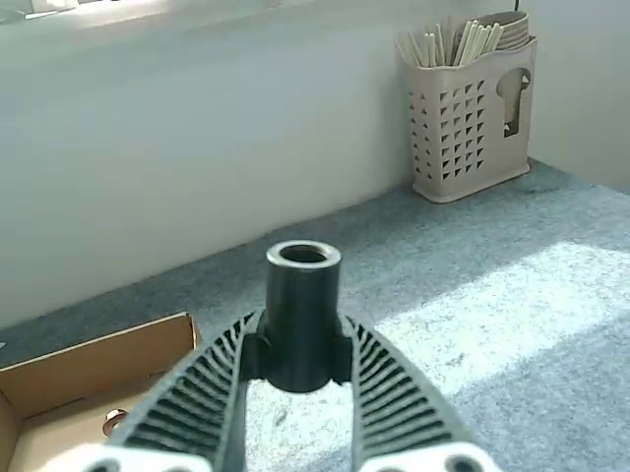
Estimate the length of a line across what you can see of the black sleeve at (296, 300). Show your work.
True size: about 3.7 cm
Edge pixels: (296, 240), (296, 392)
Size in pixels = 392 - 240 = 152 px
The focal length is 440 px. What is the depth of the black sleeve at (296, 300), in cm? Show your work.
Depth = focal length * true size / size in pixels = 440 * 3.7 / 152 = 10.7 cm
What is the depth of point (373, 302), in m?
0.410
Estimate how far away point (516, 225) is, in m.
0.476
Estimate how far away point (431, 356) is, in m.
0.346
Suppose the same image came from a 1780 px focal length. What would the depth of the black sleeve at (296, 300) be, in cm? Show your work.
Depth = focal length * true size / size in pixels = 1780 * 3.7 / 152 = 43.3 cm
